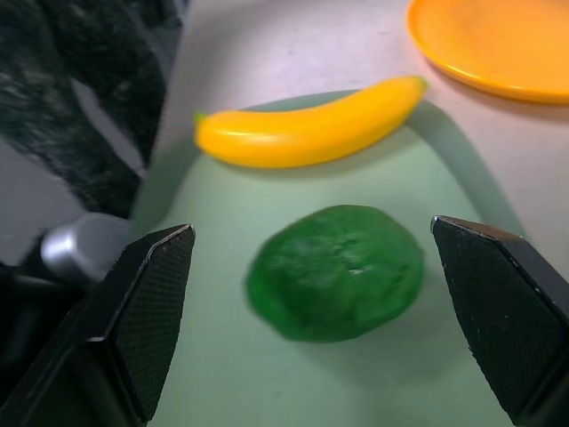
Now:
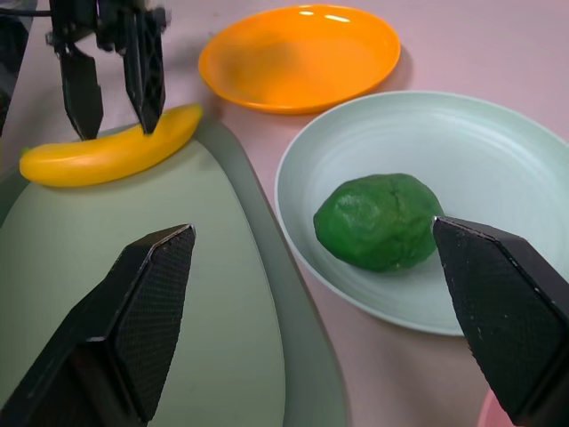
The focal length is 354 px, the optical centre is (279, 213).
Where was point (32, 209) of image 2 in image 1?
[196, 188]
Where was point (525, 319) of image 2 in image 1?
on the gripper
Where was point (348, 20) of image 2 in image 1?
out of view
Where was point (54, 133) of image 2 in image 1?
[217, 96]
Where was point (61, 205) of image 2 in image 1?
[230, 187]
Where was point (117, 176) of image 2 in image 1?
[304, 162]
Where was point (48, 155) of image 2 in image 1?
[226, 125]
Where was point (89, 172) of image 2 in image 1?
[273, 153]
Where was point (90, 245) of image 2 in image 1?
hidden
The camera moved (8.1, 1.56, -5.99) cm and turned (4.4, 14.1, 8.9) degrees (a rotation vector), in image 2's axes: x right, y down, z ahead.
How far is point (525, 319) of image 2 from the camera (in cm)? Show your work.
In image 1: it moves with the camera, so can't triangulate
Estimated depth ≈ 6.5 cm
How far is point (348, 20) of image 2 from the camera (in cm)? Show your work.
In image 1: out of view, so can't triangulate
Estimated depth ≈ 37.8 cm
